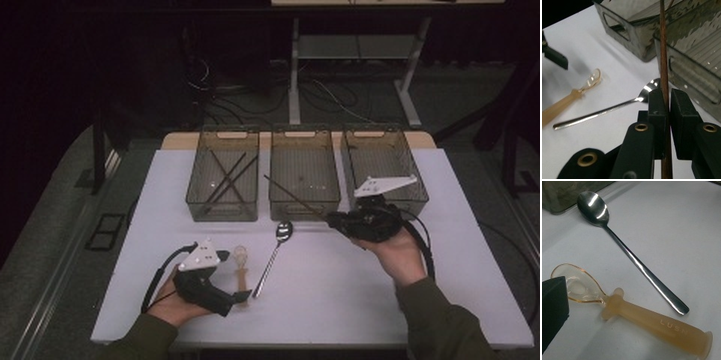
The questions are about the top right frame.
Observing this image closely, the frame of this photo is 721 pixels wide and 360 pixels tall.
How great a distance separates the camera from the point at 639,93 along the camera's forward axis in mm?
258

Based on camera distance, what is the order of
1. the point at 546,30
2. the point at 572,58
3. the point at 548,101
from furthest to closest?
the point at 546,30 > the point at 572,58 > the point at 548,101

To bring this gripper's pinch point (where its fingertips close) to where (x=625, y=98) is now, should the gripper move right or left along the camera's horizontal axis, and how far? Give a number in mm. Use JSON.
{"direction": "left", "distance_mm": 30}

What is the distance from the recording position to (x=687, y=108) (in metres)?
0.08

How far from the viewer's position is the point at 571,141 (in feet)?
0.78

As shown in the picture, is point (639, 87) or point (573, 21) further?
point (573, 21)

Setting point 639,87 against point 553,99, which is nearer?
point 639,87

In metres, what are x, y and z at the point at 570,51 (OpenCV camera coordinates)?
(-0.130, -0.083, 0.368)

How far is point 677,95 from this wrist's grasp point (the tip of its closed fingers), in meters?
0.02

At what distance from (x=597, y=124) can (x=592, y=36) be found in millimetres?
229

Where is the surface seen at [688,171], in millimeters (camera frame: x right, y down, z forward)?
(65, 94, 178)

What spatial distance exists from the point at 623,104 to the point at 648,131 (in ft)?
0.61

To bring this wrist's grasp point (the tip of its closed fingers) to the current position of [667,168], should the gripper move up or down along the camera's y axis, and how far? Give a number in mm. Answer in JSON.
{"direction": "down", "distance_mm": 30}

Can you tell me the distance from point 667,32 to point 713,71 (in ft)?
0.32

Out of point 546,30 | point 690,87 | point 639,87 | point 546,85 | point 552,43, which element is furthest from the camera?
point 546,30

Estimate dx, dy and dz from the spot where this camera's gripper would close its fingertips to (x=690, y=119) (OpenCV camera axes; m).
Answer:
(0.005, 0.005, -0.040)

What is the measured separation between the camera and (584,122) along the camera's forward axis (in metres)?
0.25

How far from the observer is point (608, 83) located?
28.7cm

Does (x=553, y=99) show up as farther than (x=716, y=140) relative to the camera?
Yes

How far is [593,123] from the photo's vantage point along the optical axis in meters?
0.25

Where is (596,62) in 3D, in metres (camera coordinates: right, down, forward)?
(-0.067, -0.053, 0.327)

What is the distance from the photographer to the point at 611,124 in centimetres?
23.8

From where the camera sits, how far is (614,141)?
0.22m

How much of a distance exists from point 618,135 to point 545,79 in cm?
19.8

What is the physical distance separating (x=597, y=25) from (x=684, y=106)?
38.4 cm

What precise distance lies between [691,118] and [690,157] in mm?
20

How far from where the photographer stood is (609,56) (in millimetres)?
328
